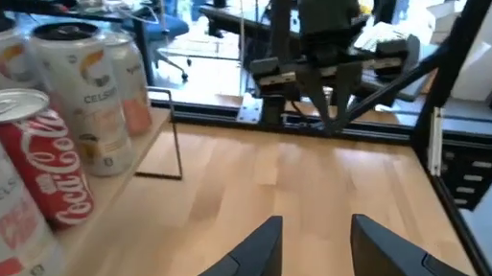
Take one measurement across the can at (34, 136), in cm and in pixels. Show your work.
Physical size: about 12.8 cm
Endpoints: (5, 90), (85, 219)
Apparent size = sqrt((85 - 5)^2 + (219 - 90)^2) = 152 px
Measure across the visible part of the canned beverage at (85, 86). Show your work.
Physical size: about 16.0 cm
Endpoints: (60, 23), (119, 173)
Apparent size = sqrt((119 - 60)^2 + (173 - 23)^2) = 161 px
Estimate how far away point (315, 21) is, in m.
0.314
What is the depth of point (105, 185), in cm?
35.2
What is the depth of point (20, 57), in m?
0.287
